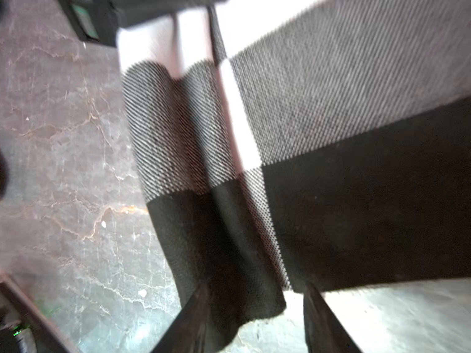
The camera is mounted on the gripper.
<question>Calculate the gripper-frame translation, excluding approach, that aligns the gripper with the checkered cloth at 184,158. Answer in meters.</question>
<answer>left 0.05 m, then up 0.04 m</answer>
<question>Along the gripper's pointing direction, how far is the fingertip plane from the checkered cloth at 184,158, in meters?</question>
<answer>about 0.06 m</answer>
